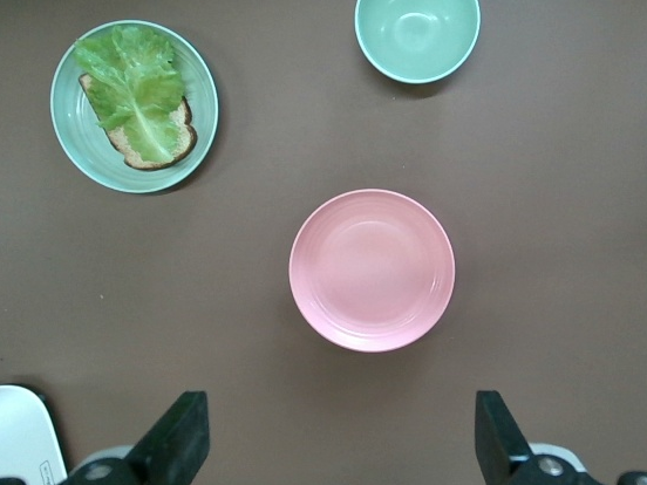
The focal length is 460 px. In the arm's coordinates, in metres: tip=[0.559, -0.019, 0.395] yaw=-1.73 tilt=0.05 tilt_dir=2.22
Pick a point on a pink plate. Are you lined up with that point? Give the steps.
Pink plate: pixel (372, 259)
Going straight down, the gripper lands at: (374, 240)
Offset right in the image ≈ -0.003 m
Offset up in the image ≈ -0.023 m
Image right, in the arm's axes = (cos(yaw), sin(yaw)) = (cos(-1.73), sin(-1.73)) = (-0.159, -0.987)
Image up, in the arm's axes = (-sin(yaw), cos(yaw)) = (0.987, -0.159)
Move = offset right * image right + offset up * image up = -0.003 * (-0.159, -0.987) + (-0.023) * (0.987, -0.159) = (-0.022, 0.007) m
Goal = tip + move = (0.559, -0.019) + (-0.022, 0.007) = (0.537, -0.012) m
Length of the move = sqrt((-0.022)^2 + 0.007^2) = 0.023 m
Lined up (within 0.02 m)? 0.023 >= 0.02, so no
